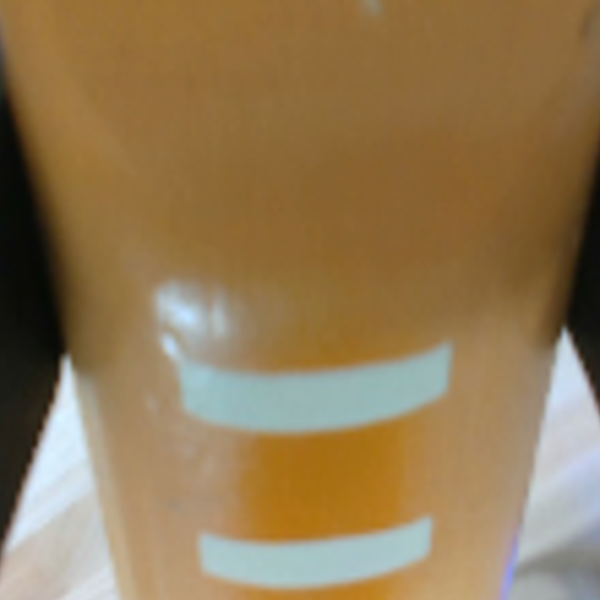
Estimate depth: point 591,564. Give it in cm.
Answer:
Approximately 37.1 cm.
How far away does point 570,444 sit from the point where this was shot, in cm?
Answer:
About 32.2 cm from the camera.
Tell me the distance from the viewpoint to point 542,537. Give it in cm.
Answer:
Roughly 35.6 cm from the viewpoint.
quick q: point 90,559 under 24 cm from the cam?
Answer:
no
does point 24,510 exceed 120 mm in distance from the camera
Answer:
yes
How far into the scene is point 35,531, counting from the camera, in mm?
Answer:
I'd estimate 291 mm.
